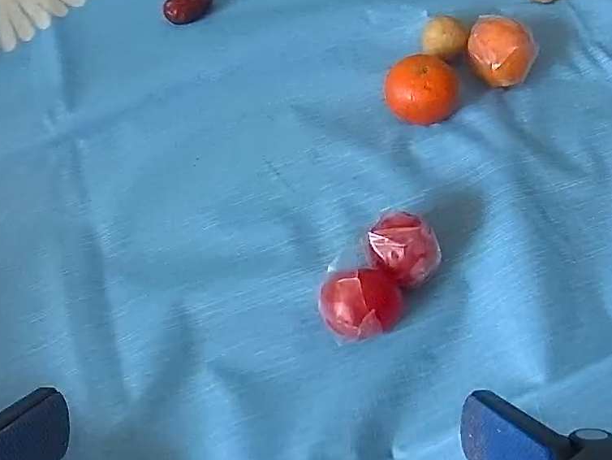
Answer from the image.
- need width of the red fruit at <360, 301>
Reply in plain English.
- I'd say 34 millimetres.
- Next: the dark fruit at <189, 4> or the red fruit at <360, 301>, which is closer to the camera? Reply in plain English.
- Pretty sure it's the red fruit.
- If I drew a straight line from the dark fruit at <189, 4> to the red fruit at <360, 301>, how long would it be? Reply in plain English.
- That's roughly 220 millimetres.
